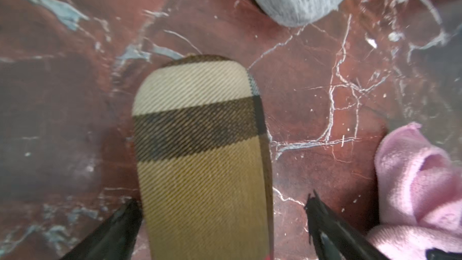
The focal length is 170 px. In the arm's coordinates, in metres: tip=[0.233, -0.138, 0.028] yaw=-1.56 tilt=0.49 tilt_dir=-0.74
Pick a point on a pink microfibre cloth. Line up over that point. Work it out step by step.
Pink microfibre cloth: at (422, 186)
Going straight down, the gripper lands at: (213, 187)
Error right in the image ≈ 0.163 m
Error up in the image ≈ -0.014 m
Image right, in the arm's axes = (cos(yaw), sin(yaw)) = (cos(-1.56), sin(-1.56)) = (0.011, -1.000)
Image up, in the arm's axes = (-sin(yaw), cos(yaw)) = (1.000, 0.011)
Move = error right × image right + error up × image up = 0.163 × (0.011, -1.000) + (-0.014) × (1.000, 0.011) = (-0.012, -0.163) m
Target = tip + move = (0.233, -0.138) + (-0.012, -0.163) = (0.221, -0.301) m
Distance to move = √((-0.012)² + (-0.163)²) = 0.163 m
Lined up before moving (within 0.02 m)? 0.163 ≥ 0.02, so no
